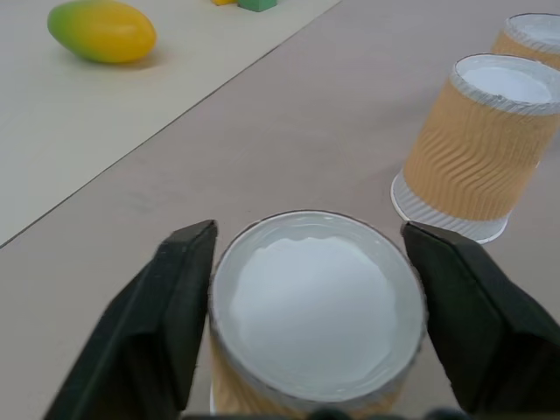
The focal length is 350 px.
If you measured straight from the spot at (182, 384) to the spot at (423, 185) with a ruler, what would you get, in inches? Around 6.5 inches
What's the straight distance from the spot at (78, 212) over to the spot at (408, 247), in inches? Around 7.6 inches
Tell me the distance from the viewpoint to the spot at (148, 221). I need it in inches. Around 8.0 inches
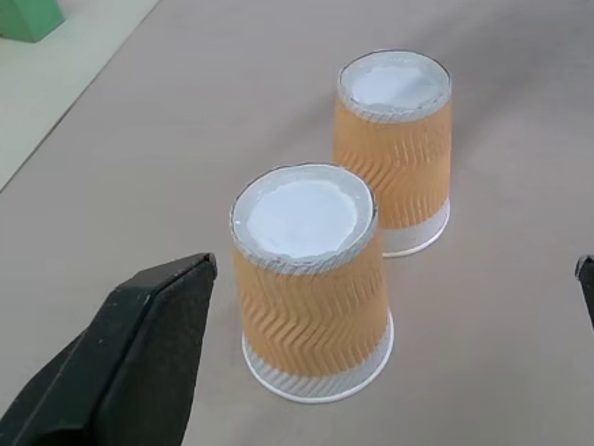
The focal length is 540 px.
If you measured straight from the spot at (496, 443) to the spot at (63, 226) with a ruler, what would you get, in inches? Around 10.1 inches
What's the straight distance from the spot at (362, 37) over to the spot at (318, 373), in inches? Around 11.7 inches
Tell me the distance from the viewpoint to the spot at (397, 42). I need it in inches. Around 16.5 inches
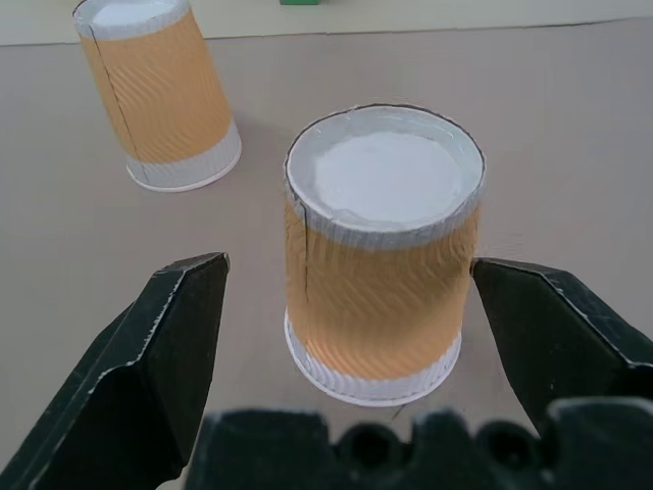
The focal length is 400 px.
If you measured straight from the spot at (98, 274) to the spot at (455, 136) with a ruler, what would you get, in inches? Around 6.9 inches
What's the straight distance from the spot at (172, 229) over to the spot at (126, 164), in inches? Around 2.9 inches
Tell me the distance from the viewpoint to the spot at (98, 75). I need it in inches. Around 7.5 inches
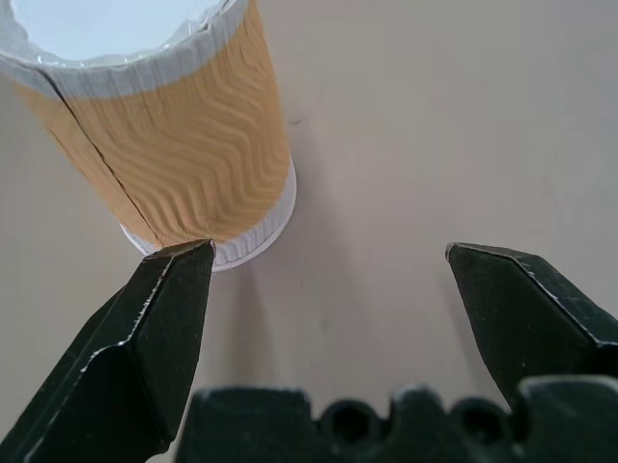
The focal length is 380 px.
If you measured straight from the spot at (228, 146) to the spot at (382, 287) with a ruler, what would you get, in inches? Around 2.9 inches
What's the straight distance from the spot at (355, 121) over to the spot at (247, 321), in inches? Around 3.8 inches
Tell me the distance from the viewpoint to the spot at (355, 121). I need it in inches. Around 6.6 inches
